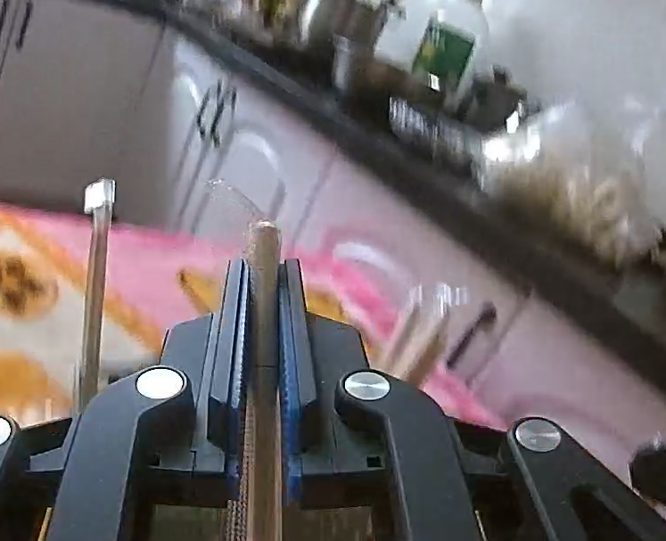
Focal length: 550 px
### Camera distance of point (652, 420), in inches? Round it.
19 in, roughly.

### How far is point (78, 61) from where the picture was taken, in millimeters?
Point (78, 61) sits about 1257 mm away.

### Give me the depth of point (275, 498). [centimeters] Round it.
It's about 10 cm away.

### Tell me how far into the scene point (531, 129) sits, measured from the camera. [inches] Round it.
Maybe 27 in.

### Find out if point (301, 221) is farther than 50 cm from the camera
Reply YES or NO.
YES

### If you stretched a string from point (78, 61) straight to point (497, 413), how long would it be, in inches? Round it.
Straight line: 51 in.

